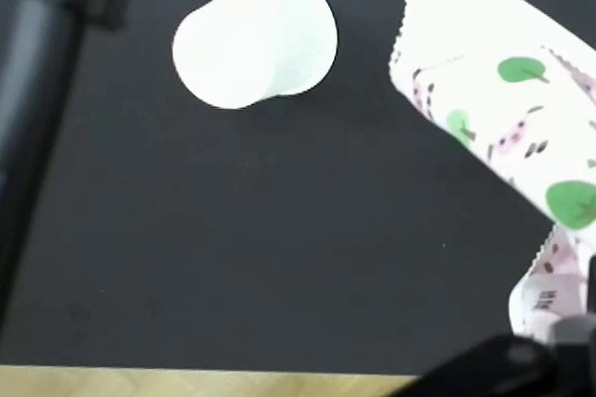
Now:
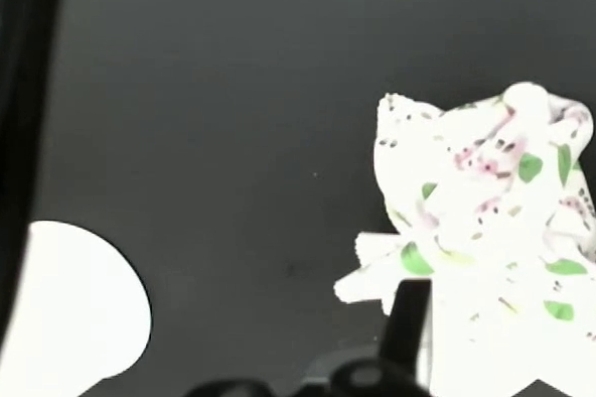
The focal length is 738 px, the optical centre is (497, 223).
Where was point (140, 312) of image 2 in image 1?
[330, 31]
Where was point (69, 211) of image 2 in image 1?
out of view
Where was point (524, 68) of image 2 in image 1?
out of view
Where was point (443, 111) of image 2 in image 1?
out of view
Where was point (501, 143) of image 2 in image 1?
out of view
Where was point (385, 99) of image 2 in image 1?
out of view
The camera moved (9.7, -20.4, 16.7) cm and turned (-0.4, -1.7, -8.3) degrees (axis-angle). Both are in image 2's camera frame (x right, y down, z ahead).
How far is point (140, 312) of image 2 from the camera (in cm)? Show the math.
Same point in image 1: (330, 31)
Lens distortion: small
Without the rotation = (330, 31) rotated by (0.4, 1.7, 8.3) degrees = (382, 6)
Shift in y = 6 - 312 = -306 px
Pixels from centre = 6 - 223 = -217 px
Depth = (focal length × move down - pixels from centre × move ahead) / shift = (738 × (-20.4) - (-217) × 16.7) / (-306) = (-15055.2 - (-3623.9)) / (-306) = -11431.3 / (-306) = 37.4 cm
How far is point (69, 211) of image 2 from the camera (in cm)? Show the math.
Same point in image 1: out of view, so can't triangulate
Depth by eye ≈ 36.0 cm
